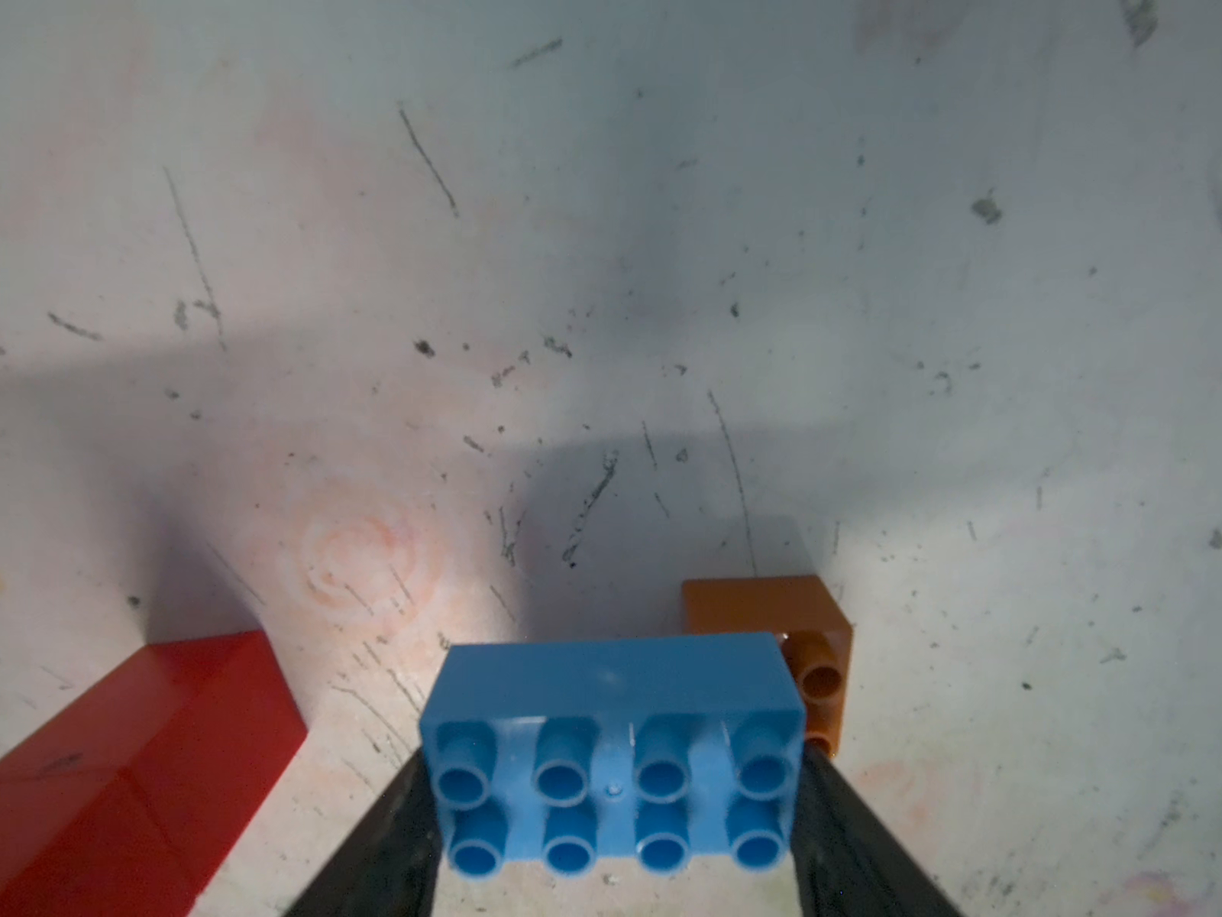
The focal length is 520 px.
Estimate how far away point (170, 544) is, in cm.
12.1
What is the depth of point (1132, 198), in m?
0.093
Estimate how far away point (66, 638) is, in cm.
13.0
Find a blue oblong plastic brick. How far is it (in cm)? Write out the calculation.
Position in the image: (685, 711)
Edges: (428, 762), (800, 749)
Size in the image = √((800 - 428)² + (762 - 749)²) = 372 px
True size ≈ 5.9 cm
Depth = focal length × true size / size in the image = 520 × 5.9 / 372 = 8.2 cm
